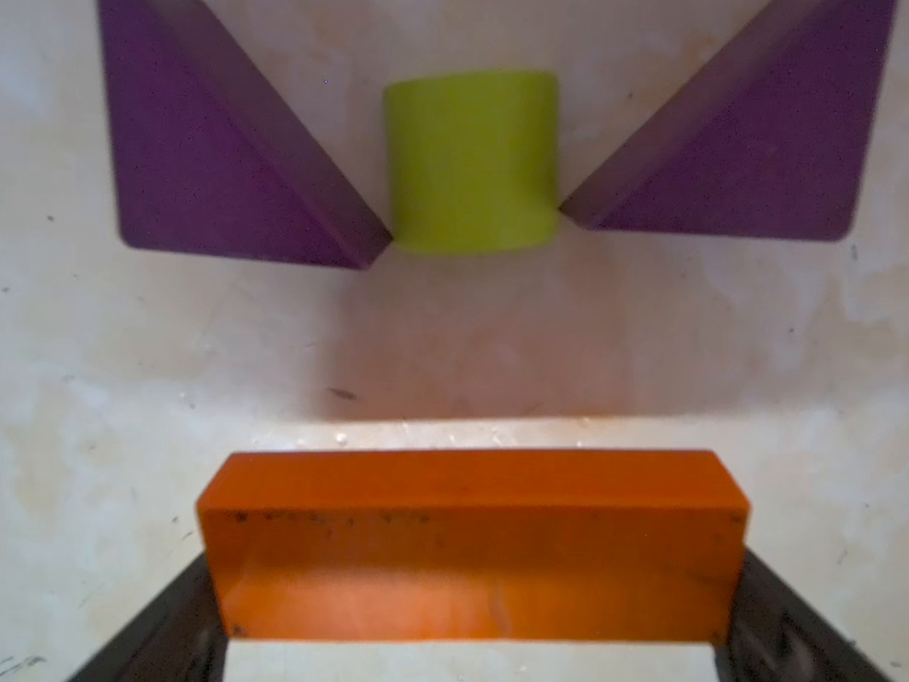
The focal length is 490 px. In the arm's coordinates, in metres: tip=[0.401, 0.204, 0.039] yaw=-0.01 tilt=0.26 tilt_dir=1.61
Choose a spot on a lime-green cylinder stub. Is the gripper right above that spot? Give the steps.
Lime-green cylinder stub: pixel (472, 126)
Where the gripper would land: (454, 580)
Offset right in the picture ≈ 0.002 m
Offset up in the picture ≈ 0.080 m
Picture right, in the arm's axes = (cos(yaw), sin(yaw)) = (cos(-0.01), sin(-0.01)) = (1.000, -0.010)
Picture up, in the arm's axes = (-sin(yaw), cos(yaw)) = (0.010, 1.000)
Move = offset right * picture right + offset up * picture up = 0.002 * (1.000, -0.010) + 0.080 * (0.010, 1.000) = (0.003, 0.080) m
Goal = tip + move = (0.401, 0.204) + (0.003, 0.080) = (0.404, 0.284) m
Length of the move = sqrt(0.003^2 + 0.080^2) = 0.080 m
Lined up (within 0.02 m)? 0.080 >= 0.02, so no
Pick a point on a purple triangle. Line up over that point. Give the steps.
Purple triangle: pixel (228, 183)
Where the gripper would land: (454, 580)
Offset right in the picture ≈ -0.038 m
Offset up in the picture ≈ 0.070 m
Picture right, in the arm's axes = (cos(yaw), sin(yaw)) = (cos(-0.01), sin(-0.01)) = (1.000, -0.010)
Picture up, in the arm's axes = (-sin(yaw), cos(yaw)) = (0.010, 1.000)
Move = offset right * picture right + offset up * picture up = -0.038 * (1.000, -0.010) + 0.070 * (0.010, 1.000) = (-0.037, 0.070) m
Goal = tip + move = (0.401, 0.204) + (-0.037, 0.070) = (0.364, 0.274) m
Length of the move = sqrt((-0.037)^2 + 0.070^2) = 0.079 m
Lined up before the move (within 0.02 m)? 0.079 >= 0.02, so no
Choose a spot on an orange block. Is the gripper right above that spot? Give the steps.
Orange block: pixel (389, 546)
Where the gripper would land: (454, 580)
Offset right in the picture ≈ -0.010 m
Offset up in the picture ≈ 0.018 m
Picture right, in the arm's axes = (cos(yaw), sin(yaw)) = (cos(-0.01), sin(-0.01)) = (1.000, -0.010)
Picture up, in the arm's axes = (-sin(yaw), cos(yaw)) = (0.010, 1.000)
Move = offset right * picture right + offset up * picture up = -0.010 * (1.000, -0.010) + 0.018 * (0.010, 1.000) = (-0.010, 0.018) m
Goal = tip + move = (0.401, 0.204) + (-0.010, 0.018) = (0.391, 0.222) m
Length of the move = sqrt((-0.010)^2 + 0.018^2) = 0.021 m
Lined up (within 0.02 m)? 0.021 >= 0.02, so no
